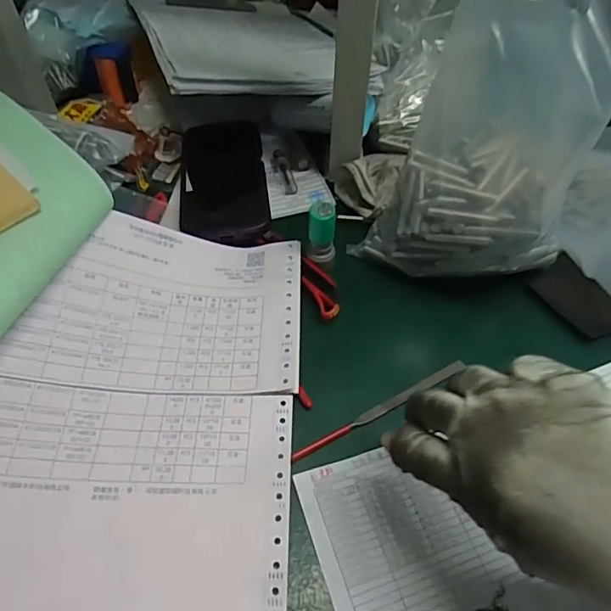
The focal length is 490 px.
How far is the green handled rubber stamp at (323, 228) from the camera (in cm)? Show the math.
Edges: (322, 200), (320, 263)
Physical size ≈ 5.0 cm
Size in the image = √((322 - 320)² + (263 - 200)²) = 63 px
Distance = focal length · physical size / size in the image = 490 · 5.0 / 63 = 38.9 cm
